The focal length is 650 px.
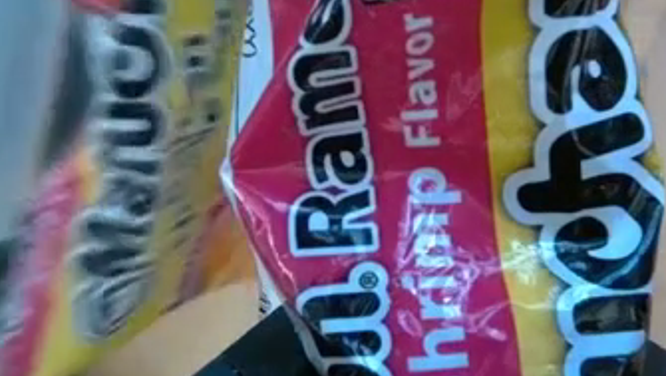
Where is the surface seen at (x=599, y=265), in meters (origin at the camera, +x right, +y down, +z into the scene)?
(0.027, 0.008, 0.064)

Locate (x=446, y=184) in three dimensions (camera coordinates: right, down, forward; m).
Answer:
(0.012, 0.000, 0.068)

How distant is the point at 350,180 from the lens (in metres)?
0.071

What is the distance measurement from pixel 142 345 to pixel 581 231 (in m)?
0.238

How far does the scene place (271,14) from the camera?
0.252ft

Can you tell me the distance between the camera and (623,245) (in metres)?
0.063

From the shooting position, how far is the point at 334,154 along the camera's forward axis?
7.1cm

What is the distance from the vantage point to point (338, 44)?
0.237ft

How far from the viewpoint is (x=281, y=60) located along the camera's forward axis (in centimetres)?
7.5

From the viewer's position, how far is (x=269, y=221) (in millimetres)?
72

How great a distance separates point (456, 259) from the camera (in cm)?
6.6

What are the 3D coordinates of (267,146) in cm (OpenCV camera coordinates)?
(-0.7, -0.5, 7.4)

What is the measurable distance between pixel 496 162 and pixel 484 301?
0.048 ft

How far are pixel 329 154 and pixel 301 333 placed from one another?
0.78 inches

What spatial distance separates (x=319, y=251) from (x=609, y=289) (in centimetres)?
3.0

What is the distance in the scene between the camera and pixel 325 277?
2.73 inches
